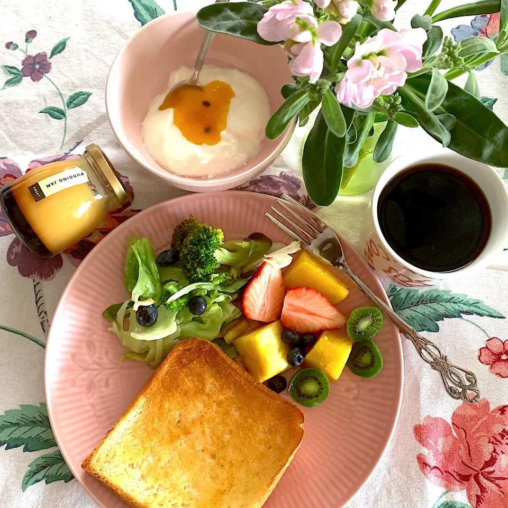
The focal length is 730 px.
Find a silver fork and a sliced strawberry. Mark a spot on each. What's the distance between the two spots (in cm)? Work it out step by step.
Silver fork: at (337, 259), depth ~ 49.2 cm
Sliced strawberry: at (309, 311), depth ~ 49.1 cm
Offset across the image ~ 4.0 cm
Depth offset = 49.2 - 49.1 = 0.1 cm
Total distance = sqrt(offset across the image**2 + depth offset**2) = sqrt(4.0**2 + 0.1**2) = 4.0 cm
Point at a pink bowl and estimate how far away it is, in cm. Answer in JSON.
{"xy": [153, 78], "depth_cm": 48.8}
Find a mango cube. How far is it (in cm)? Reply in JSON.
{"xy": [315, 277], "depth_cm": 49.3}
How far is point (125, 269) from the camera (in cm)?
50.2
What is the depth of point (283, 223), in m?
0.51
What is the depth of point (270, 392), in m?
0.49
